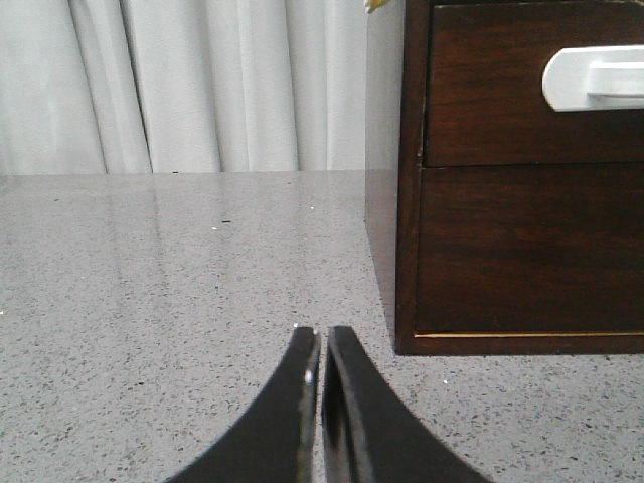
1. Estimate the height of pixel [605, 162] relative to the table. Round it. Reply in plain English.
It's 12 cm up.
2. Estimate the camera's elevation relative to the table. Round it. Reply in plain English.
The camera is at 18 cm.
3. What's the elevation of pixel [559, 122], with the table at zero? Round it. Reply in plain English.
It's 14 cm up.
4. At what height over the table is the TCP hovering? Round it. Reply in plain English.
The drop is 11 cm.
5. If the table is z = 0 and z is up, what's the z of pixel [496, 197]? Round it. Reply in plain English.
Its height is 10 cm.
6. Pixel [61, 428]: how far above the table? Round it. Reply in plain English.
It's 0 cm up.
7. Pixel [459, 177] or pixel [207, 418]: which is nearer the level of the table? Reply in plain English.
It's pixel [207, 418].
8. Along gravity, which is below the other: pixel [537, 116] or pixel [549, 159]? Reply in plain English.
Pixel [549, 159] is lower.
